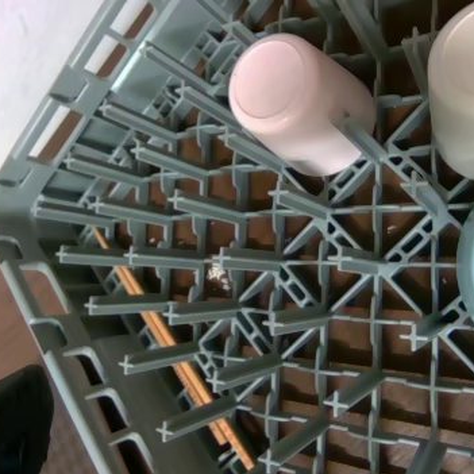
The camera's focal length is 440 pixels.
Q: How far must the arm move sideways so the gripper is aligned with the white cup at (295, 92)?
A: right 0.7 in
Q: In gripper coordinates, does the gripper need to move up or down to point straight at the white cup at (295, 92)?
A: up
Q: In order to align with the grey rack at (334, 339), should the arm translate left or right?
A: right
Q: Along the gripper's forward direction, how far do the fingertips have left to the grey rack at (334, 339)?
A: approx. 7.3 in
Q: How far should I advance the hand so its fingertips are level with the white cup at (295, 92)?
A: approx. 6.9 in
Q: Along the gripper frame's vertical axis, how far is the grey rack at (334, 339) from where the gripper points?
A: down 4.9 in
